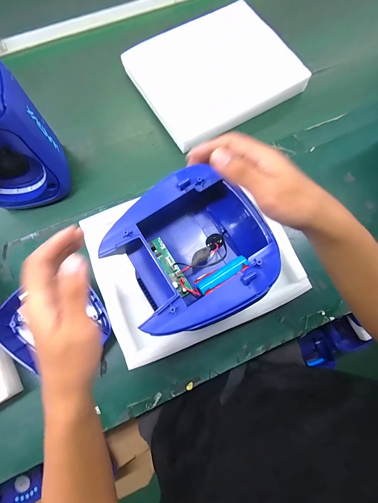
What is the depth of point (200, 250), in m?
0.253
